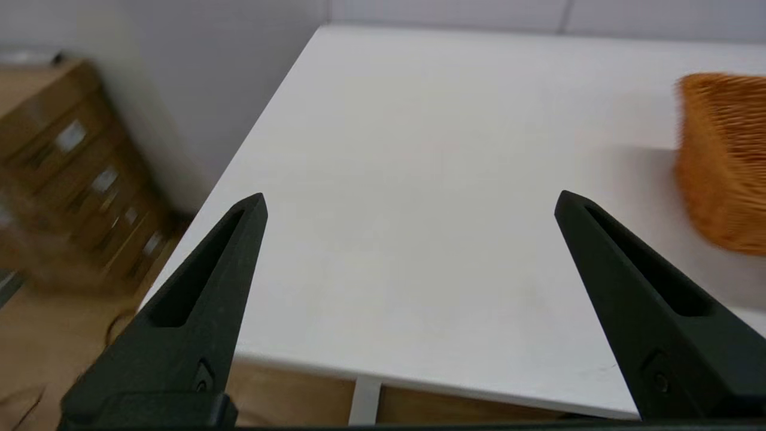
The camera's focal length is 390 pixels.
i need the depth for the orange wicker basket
The depth is 29.5 cm.
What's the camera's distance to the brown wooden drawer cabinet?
The brown wooden drawer cabinet sits about 94.2 cm away.
